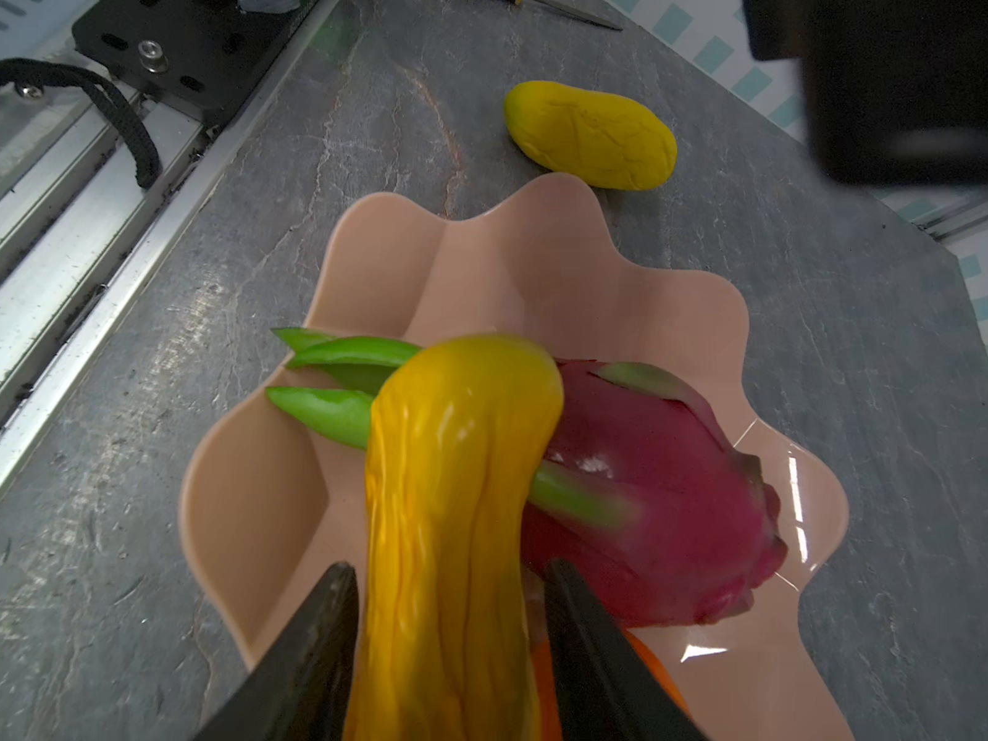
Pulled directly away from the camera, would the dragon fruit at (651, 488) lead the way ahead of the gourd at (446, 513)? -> Yes
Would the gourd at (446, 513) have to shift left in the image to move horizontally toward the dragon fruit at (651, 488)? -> No
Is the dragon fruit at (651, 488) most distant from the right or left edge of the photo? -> Left
